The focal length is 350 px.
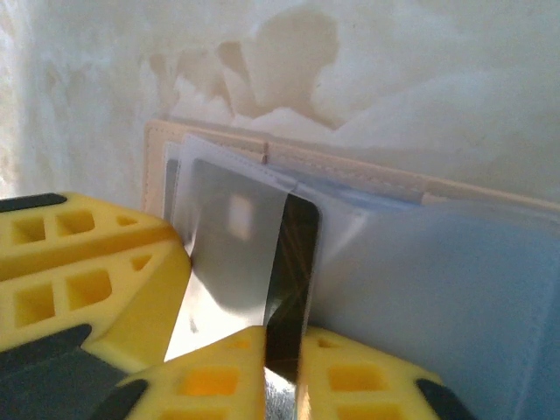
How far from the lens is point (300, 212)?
8.8 centimetres

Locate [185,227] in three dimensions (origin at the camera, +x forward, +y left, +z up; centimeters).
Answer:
(12.6, 3.5, -0.5)

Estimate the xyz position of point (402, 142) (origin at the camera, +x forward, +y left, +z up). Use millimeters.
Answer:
(74, -26, 15)

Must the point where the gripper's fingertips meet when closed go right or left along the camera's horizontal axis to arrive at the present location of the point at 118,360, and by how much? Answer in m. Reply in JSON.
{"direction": "left", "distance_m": 0.040}

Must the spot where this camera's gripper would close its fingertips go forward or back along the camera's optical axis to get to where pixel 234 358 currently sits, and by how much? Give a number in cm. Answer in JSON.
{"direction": "back", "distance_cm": 2.1}

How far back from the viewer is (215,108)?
0.349 ft

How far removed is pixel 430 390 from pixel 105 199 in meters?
0.15

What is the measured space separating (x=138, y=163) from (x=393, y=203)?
0.345ft

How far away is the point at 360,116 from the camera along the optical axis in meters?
0.08

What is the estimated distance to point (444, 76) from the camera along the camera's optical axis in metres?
0.07

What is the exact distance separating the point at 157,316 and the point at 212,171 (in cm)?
4.7

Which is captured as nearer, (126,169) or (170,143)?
(170,143)

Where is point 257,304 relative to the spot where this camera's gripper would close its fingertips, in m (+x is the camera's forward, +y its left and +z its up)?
(0.009, 0.007, 0.008)

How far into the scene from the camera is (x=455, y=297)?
0.07 m

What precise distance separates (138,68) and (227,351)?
0.11m

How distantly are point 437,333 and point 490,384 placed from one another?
1.3cm

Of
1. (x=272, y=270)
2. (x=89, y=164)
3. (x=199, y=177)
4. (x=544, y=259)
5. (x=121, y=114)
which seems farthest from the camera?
(x=89, y=164)

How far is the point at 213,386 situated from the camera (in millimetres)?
72

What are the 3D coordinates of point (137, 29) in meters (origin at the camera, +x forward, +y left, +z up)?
(0.124, 0.052, 0.067)

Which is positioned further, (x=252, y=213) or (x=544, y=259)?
(x=252, y=213)

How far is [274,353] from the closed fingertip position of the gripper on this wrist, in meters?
0.004

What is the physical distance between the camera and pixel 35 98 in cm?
19.3

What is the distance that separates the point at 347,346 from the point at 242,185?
0.05 metres

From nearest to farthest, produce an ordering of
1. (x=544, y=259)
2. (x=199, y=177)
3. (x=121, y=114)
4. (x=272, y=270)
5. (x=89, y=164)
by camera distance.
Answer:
(x=544, y=259)
(x=272, y=270)
(x=199, y=177)
(x=121, y=114)
(x=89, y=164)

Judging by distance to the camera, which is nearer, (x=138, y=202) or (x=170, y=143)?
(x=170, y=143)

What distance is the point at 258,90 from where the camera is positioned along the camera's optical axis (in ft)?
0.31

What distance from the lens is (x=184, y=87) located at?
0.374 feet
